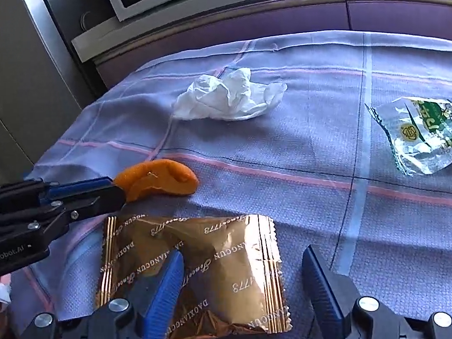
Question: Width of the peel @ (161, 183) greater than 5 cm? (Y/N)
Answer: N

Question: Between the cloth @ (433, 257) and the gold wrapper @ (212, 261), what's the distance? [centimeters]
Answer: 10.6

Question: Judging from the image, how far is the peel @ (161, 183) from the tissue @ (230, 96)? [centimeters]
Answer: 9.0

